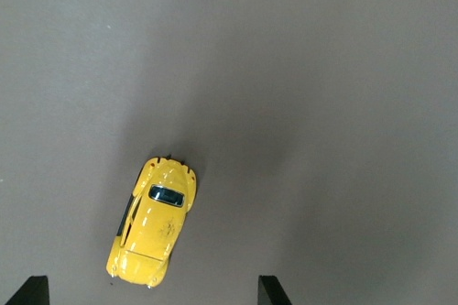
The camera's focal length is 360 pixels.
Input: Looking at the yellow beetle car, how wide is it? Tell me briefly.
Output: About 4.3 cm, judging by the image.
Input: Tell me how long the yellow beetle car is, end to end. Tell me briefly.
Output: 9.7 cm end to end.
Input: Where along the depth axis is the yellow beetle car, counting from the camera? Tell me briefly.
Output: 25.4 cm.
